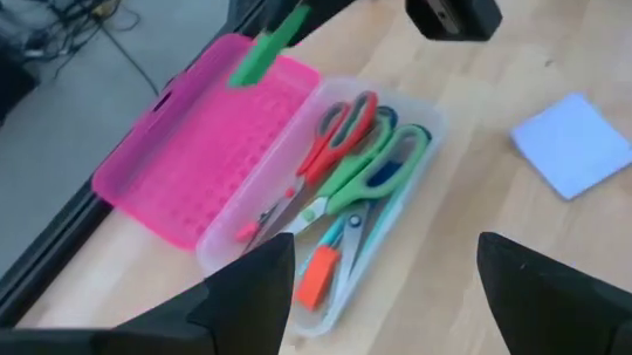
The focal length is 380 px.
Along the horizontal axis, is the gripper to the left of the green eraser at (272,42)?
No
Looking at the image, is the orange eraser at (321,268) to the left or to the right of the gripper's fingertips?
Left
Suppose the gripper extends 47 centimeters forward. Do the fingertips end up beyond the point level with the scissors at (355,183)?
Yes
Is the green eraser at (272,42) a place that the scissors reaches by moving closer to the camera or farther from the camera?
Closer
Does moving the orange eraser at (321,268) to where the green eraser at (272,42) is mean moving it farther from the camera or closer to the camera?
Closer
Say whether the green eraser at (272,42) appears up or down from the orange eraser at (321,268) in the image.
Up
